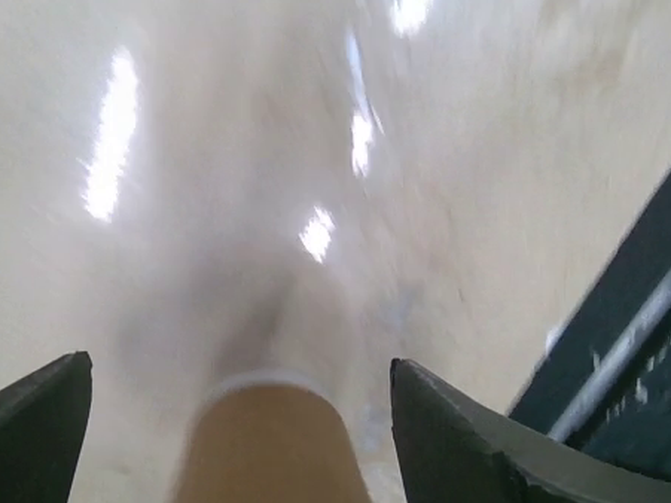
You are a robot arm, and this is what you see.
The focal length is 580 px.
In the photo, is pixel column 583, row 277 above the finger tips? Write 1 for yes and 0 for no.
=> 1.
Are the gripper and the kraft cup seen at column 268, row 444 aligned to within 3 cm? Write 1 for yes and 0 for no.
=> 0
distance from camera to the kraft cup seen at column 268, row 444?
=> 19.4 cm or so.
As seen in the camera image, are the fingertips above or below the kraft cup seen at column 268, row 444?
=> The fingertips appear above the kraft cup seen at column 268, row 444 in the camera image.
